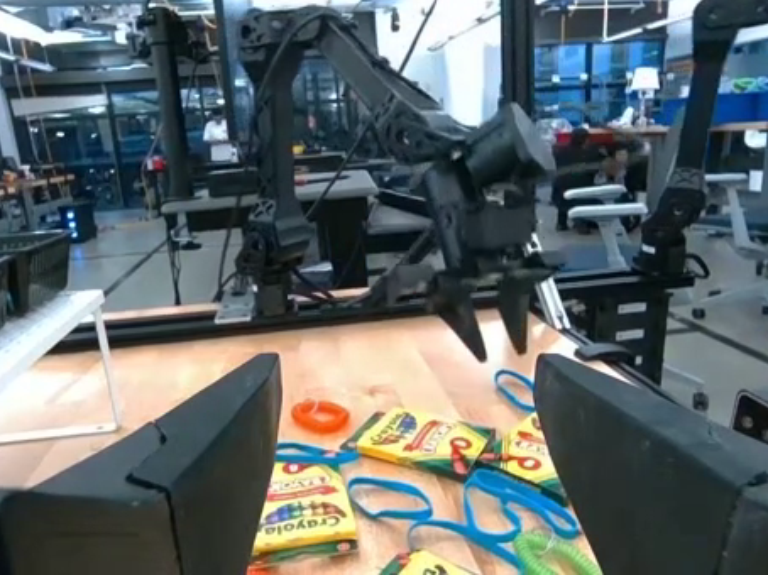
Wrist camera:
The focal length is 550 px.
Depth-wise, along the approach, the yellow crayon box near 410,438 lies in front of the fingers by 0.286 meters.
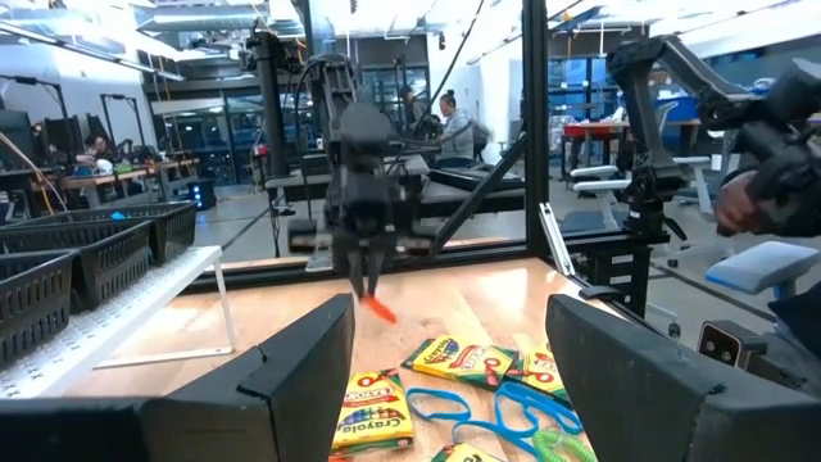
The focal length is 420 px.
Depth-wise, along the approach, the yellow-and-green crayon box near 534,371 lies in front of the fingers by 0.253 meters.
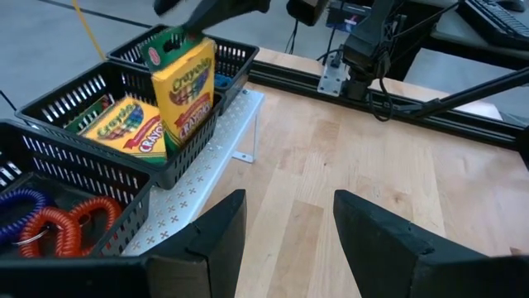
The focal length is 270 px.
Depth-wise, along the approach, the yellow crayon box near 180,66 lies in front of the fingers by 0.095 meters.
